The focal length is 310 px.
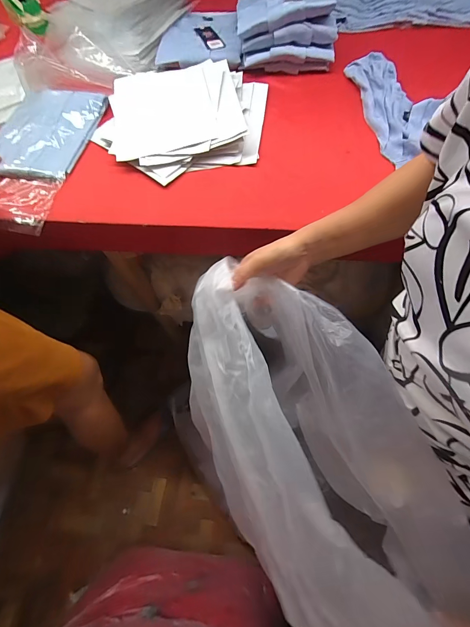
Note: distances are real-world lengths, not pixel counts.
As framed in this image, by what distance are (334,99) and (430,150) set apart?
17.36 inches

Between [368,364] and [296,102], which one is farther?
[296,102]

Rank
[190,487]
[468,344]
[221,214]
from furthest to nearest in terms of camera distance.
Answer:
[190,487] → [221,214] → [468,344]

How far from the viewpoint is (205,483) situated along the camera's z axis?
1130 mm

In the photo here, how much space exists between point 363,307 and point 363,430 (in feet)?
1.79

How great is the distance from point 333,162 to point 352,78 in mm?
250

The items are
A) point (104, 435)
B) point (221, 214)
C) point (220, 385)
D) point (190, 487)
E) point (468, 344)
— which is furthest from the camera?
point (190, 487)

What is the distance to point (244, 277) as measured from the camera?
38.6 centimetres

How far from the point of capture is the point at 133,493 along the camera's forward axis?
1.16 meters

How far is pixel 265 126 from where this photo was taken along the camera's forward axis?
598 mm

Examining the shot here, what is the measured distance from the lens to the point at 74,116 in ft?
2.11

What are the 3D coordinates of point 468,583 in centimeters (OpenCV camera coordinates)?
(26.4, 30.1, 36.9)

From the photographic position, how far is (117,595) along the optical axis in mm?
828

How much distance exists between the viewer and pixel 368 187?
0.53 meters

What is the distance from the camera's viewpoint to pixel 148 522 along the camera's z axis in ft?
3.67

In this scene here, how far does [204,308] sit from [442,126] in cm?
32.0

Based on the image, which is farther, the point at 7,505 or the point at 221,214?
the point at 7,505

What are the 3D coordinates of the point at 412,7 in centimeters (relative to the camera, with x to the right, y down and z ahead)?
(44.3, -76.5, 67.2)

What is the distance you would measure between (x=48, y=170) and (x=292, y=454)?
67.1 cm

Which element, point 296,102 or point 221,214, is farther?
point 296,102

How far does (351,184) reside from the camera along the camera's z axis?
533mm

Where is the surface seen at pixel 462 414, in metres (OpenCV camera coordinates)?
(0.163, 0.070, 0.222)

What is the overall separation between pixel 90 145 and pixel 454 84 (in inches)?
41.70
